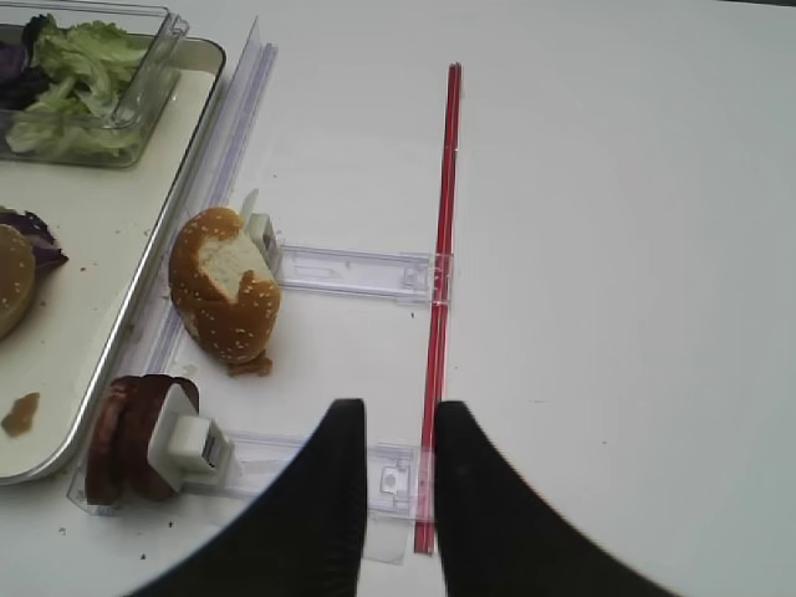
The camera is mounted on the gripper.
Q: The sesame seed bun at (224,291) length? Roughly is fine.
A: Roughly 10 cm
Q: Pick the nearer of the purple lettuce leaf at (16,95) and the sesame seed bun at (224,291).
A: The sesame seed bun
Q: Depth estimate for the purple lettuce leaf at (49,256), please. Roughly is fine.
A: Roughly 39 cm
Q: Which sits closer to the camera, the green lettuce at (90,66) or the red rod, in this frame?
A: The red rod
